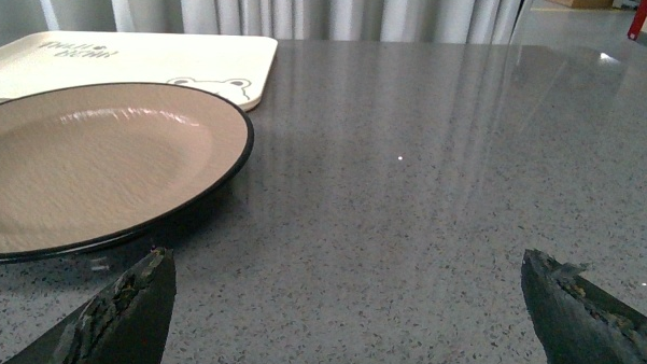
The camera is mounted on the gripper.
Query: How far forward must the end effector still travel before its fingertips come level with the plate at (69, 170)? [cm] Reply in plain English.
Result: The fingertips would come level with the plate at (69, 170) after a forward move of 19.5 centimeters.
Query: Align with the plate at (69, 170): left or right? Reply in plain English.
Result: The side of the gripper that the plate at (69, 170) is on is the left.
